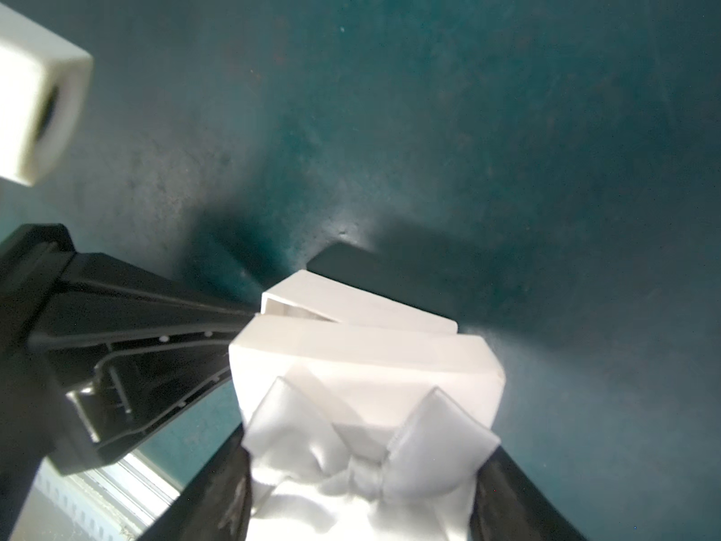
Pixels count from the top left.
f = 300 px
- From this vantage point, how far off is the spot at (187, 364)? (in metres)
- 0.121 metres
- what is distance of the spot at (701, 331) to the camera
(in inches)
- 4.1 inches
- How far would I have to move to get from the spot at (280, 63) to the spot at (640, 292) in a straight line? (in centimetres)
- 15.6 centimetres
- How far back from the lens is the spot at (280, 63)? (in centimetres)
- 12.3 centimetres
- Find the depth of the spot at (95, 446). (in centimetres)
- 10.6 centimetres
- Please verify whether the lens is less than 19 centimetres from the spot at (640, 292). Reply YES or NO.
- YES
